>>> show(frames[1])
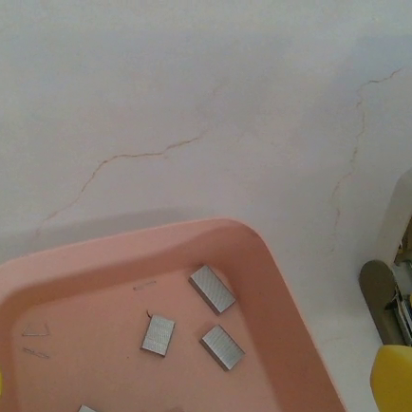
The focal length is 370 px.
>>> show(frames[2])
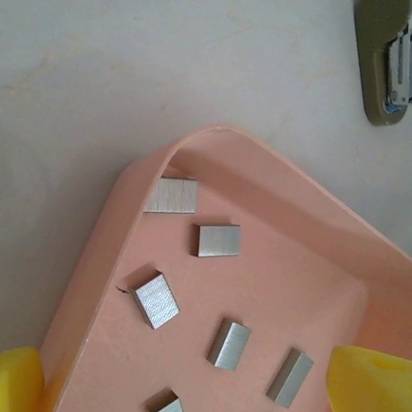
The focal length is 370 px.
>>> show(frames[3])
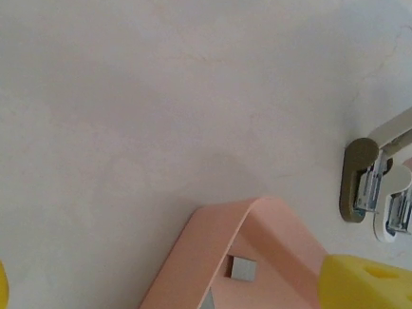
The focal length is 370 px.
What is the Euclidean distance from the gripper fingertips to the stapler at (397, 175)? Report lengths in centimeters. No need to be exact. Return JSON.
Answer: {"result_cm": 31}
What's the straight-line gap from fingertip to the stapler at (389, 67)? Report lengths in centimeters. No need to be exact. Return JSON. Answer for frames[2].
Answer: {"result_cm": 17}
